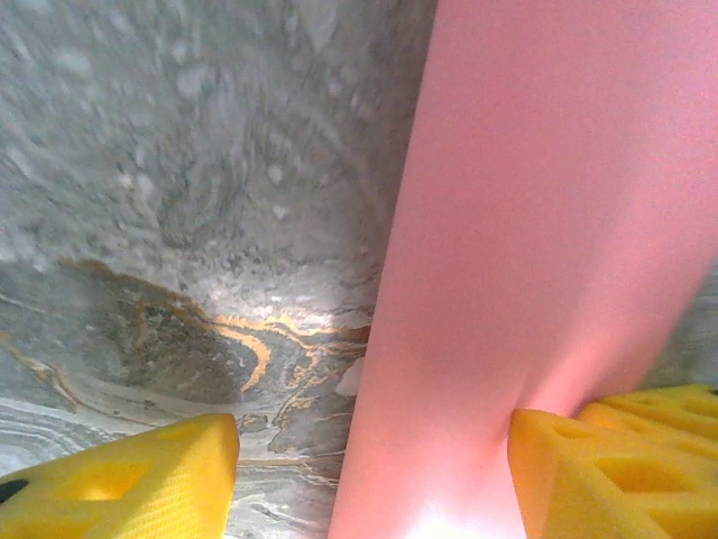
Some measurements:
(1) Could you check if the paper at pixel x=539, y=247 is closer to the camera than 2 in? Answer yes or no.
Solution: no
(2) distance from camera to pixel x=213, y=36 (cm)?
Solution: 6.2 cm
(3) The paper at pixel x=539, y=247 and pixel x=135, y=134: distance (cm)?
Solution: 7.3 cm
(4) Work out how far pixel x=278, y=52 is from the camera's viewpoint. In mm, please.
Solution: 65 mm
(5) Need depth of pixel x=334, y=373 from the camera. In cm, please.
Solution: 10.0 cm
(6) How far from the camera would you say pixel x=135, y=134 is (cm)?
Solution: 6.7 cm
